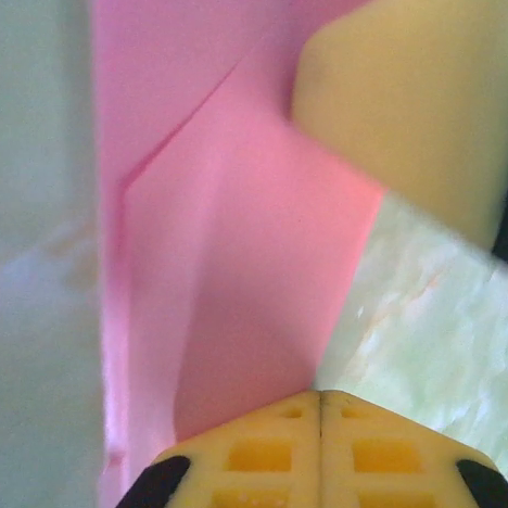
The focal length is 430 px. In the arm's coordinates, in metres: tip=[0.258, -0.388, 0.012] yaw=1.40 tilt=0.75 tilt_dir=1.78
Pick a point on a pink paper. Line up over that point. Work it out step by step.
Pink paper: pixel (240, 277)
Going straight down, the gripper lands at: (320, 387)
Error right in the image ≈ -0.020 m
Error up in the image ≈ 0.030 m
Image right, in the arm's axes = (cos(yaw), sin(yaw)) = (cos(1.40), sin(1.40)) = (0.170, 0.985)
Image up, in the arm's axes = (-sin(yaw), cos(yaw)) = (-0.985, 0.170)
Move = error right × image right + error up × image up = -0.020 × (0.170, 0.985) + 0.030 × (-0.985, 0.170) = (-0.033, -0.015) m
Target = tip + move = (0.258, -0.388) + (-0.033, -0.015) = (0.225, -0.403) m
Length of the move = √((-0.033)² + (-0.015)²) = 0.036 m
Lined up before the move (within 0.02 m)? 0.036 ≥ 0.02, so no
